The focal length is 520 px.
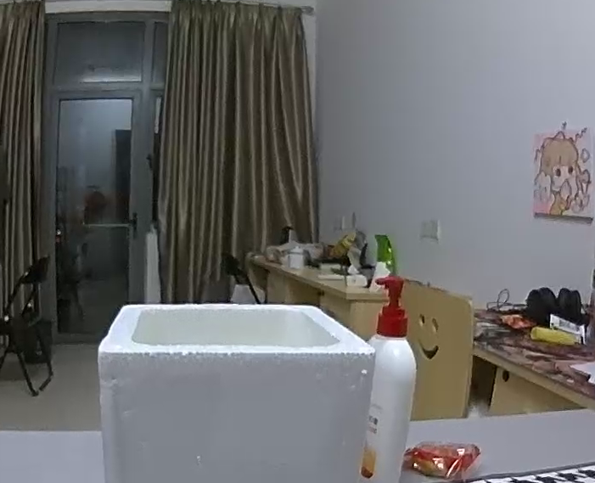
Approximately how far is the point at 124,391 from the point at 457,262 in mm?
2147

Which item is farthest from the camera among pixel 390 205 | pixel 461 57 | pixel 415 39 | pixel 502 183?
pixel 390 205

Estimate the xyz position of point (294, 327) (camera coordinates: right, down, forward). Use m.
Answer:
(-0.003, 0.077, 0.469)

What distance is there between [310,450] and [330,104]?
371.4 centimetres

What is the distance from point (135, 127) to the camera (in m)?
3.88

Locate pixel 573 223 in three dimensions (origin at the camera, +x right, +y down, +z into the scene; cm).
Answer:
(93.0, -10.7, 160.1)

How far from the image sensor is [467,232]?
221.8cm

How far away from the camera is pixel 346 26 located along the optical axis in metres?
3.54

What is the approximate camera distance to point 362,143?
10.826ft

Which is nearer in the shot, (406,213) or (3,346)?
(406,213)

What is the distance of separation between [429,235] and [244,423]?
2.31 metres

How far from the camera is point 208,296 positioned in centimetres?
356.3

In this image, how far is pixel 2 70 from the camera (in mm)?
3375

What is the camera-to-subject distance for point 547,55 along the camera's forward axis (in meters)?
1.70

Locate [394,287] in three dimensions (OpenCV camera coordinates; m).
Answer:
(0.085, 0.038, 0.453)

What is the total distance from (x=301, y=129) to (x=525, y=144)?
242.8 centimetres

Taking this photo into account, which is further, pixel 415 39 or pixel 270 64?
pixel 270 64

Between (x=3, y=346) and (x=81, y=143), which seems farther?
(x=81, y=143)

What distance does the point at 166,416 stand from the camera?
0.30 metres

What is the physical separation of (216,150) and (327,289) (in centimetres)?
204.6

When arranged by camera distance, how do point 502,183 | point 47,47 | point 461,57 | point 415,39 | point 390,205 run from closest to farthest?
point 502,183 → point 461,57 → point 415,39 → point 390,205 → point 47,47

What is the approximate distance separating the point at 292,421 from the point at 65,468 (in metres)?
0.27

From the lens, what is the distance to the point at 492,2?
1992 mm
